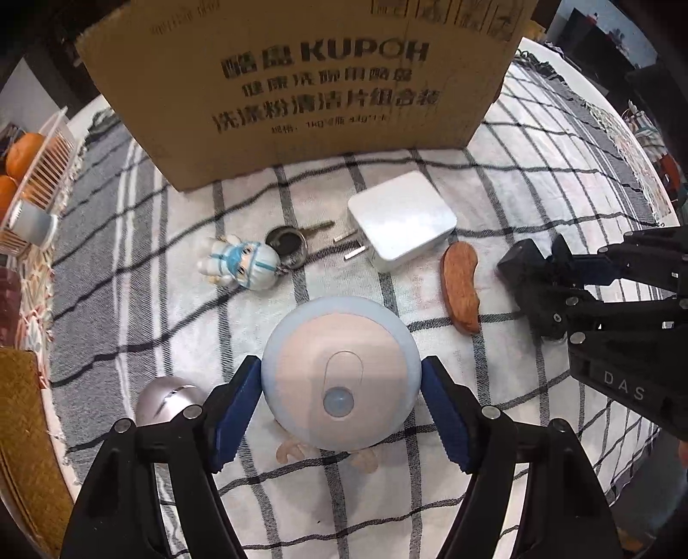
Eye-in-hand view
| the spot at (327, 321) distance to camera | 0.107 m. |
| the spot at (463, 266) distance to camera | 0.144 m. |
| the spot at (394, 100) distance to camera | 0.125 m. |
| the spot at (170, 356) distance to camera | 0.143 m. |
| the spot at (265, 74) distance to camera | 0.093 m. |
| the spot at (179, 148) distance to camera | 0.122 m. |
